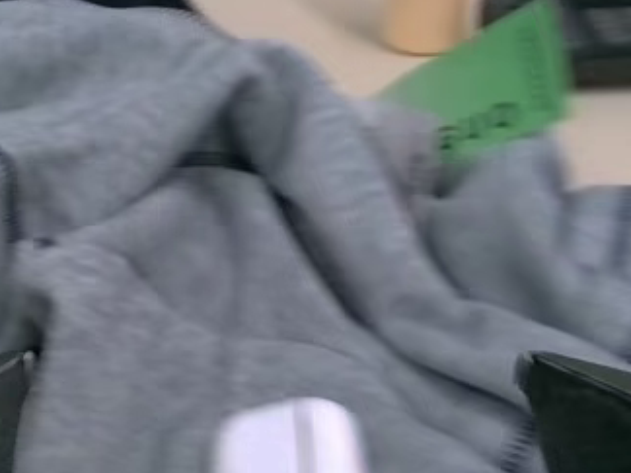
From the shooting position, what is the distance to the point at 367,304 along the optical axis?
210 mm

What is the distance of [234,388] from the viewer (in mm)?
192

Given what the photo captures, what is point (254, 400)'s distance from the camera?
0.190 m

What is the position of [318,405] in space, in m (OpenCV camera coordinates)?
(0.001, 0.040, 0.182)

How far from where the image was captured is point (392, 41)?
45.5 cm

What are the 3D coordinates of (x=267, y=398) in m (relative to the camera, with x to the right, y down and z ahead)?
(-0.012, 0.041, 0.191)

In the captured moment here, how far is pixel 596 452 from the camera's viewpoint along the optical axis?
0.087m

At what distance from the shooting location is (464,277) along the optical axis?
226 millimetres

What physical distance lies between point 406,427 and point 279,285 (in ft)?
0.183

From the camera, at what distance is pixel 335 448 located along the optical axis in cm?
17.0

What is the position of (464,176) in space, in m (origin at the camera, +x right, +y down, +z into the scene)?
(0.044, -0.018, 0.245)

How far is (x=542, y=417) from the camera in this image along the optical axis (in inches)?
4.04

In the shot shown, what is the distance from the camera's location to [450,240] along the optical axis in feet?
0.769

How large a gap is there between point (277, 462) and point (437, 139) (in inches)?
4.95
